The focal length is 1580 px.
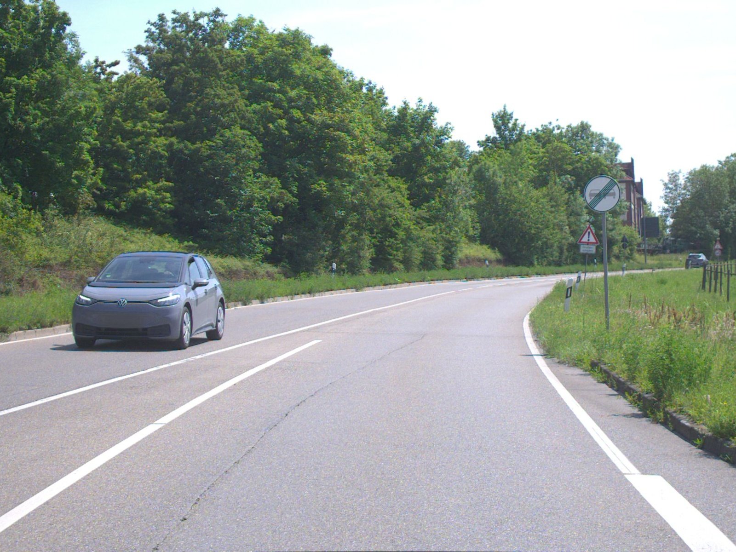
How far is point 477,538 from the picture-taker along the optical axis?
8.67 m

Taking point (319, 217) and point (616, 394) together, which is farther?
point (319, 217)

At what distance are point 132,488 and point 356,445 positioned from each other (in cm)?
285

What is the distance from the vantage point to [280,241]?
73757 mm

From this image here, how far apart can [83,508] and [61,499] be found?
13.0 inches

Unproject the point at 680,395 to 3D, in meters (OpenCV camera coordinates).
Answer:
(2.90, 1.10, 14.64)

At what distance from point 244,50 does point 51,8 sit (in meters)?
20.1

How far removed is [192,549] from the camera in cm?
826

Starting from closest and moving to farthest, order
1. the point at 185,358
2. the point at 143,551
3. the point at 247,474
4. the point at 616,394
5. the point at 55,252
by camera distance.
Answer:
the point at 143,551
the point at 247,474
the point at 616,394
the point at 185,358
the point at 55,252

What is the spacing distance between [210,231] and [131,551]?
206 ft

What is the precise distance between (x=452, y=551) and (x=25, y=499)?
9.78 feet

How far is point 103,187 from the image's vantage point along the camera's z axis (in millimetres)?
57690

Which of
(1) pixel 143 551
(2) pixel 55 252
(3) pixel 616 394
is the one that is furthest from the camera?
(2) pixel 55 252

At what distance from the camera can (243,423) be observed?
14.4 m

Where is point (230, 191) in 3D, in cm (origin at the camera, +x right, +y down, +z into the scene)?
(-590, -360, 6741)

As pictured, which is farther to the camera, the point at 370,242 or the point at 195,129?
the point at 370,242

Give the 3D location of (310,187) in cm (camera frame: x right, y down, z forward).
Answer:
(-265, -403, 7246)

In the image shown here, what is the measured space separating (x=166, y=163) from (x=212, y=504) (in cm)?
5739

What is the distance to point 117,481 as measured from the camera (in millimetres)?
10630

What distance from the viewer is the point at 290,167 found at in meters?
73.2

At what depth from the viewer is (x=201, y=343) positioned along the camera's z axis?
83.9 ft

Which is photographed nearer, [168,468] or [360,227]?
[168,468]

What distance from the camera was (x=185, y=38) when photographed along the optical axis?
70.1 m
